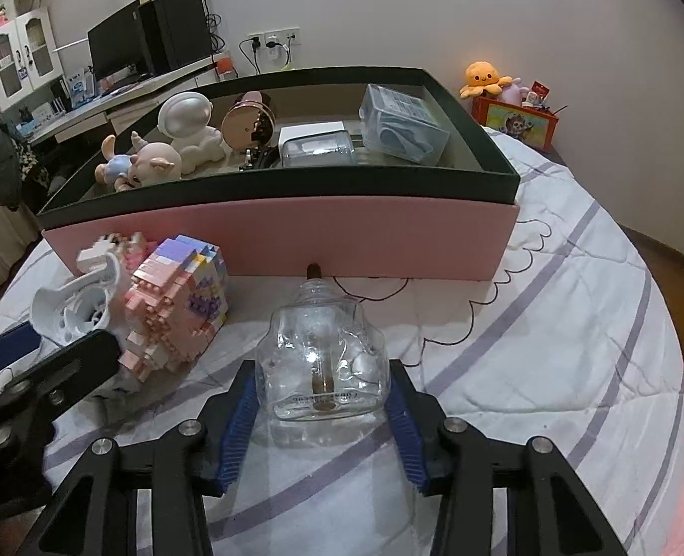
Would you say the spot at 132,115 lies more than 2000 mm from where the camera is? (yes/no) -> No
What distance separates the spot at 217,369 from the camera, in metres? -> I'd say 0.120 m.
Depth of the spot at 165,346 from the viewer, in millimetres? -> The depth is 103 mm.
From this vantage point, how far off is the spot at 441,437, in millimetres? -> It's about 72 mm away.
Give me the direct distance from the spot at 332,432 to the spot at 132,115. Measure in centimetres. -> Approximately 129.5 cm.
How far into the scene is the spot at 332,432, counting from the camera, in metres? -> Roughly 0.103 m from the viewpoint.
